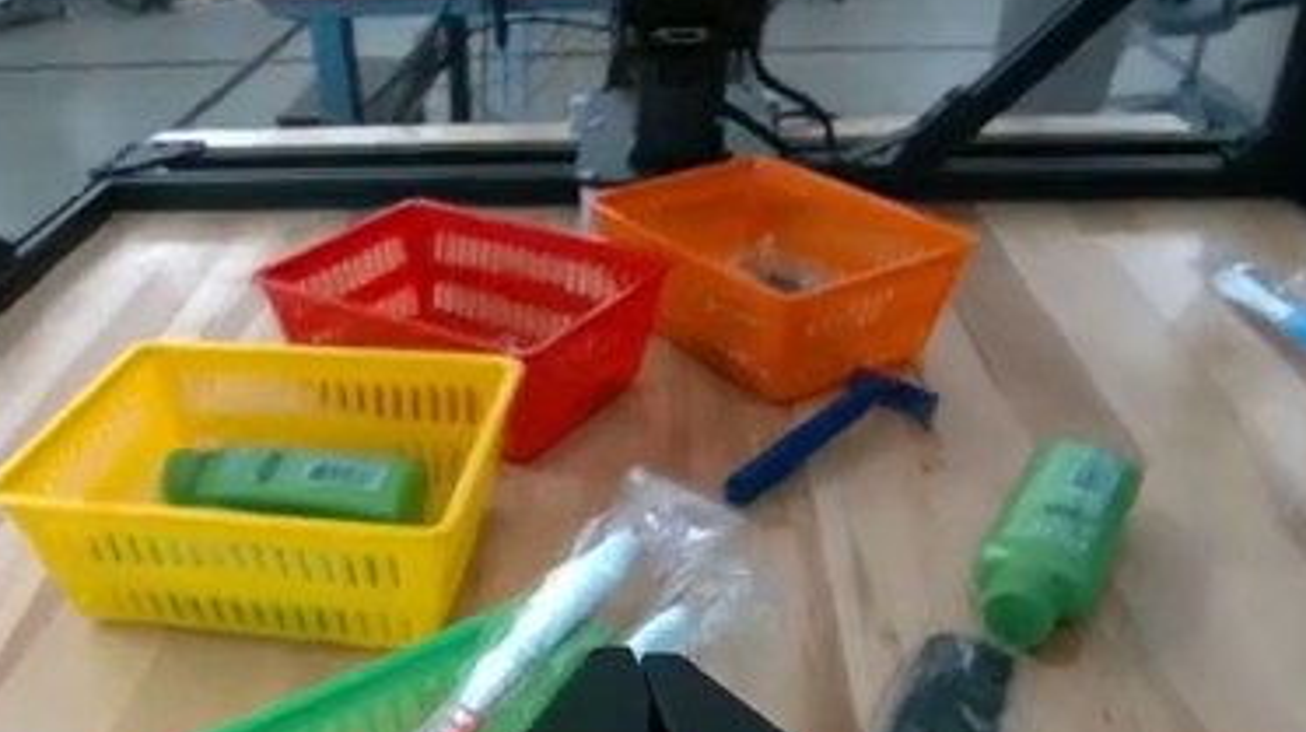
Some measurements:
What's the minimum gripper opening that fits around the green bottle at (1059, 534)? 0.037m.
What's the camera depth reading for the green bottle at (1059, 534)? 0.364m.
